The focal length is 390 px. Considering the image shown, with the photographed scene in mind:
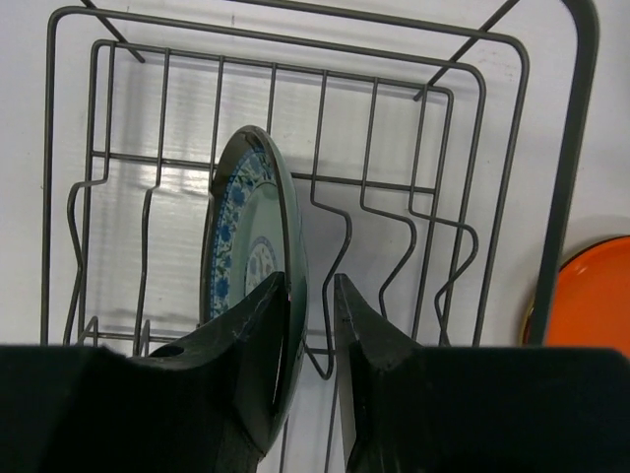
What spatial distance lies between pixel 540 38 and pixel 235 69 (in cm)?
20.1

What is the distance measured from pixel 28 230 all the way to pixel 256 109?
0.527 feet

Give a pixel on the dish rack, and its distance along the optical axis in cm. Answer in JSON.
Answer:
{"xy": [573, 148], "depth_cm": 14.5}

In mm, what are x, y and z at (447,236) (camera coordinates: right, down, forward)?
(82, 2, 257)

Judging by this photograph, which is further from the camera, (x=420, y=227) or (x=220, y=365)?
(x=420, y=227)

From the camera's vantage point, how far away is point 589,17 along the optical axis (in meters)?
0.141

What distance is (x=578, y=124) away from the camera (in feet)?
0.471

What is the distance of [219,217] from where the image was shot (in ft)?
0.759

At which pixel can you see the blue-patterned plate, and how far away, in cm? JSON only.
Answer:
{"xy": [237, 227], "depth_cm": 22.0}

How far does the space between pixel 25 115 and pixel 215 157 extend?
0.116m

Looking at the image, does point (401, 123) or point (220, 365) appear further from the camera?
point (401, 123)

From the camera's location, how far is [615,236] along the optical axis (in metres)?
0.266

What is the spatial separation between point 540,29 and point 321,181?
0.177m

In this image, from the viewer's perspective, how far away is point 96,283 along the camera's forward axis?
0.244m

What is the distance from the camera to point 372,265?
25.5cm

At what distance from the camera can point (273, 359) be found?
0.121 m

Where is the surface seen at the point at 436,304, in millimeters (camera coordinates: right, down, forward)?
(76, 47, 259)

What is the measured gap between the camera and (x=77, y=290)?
0.236m

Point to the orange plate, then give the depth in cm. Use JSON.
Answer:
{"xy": [591, 297], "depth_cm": 26.8}
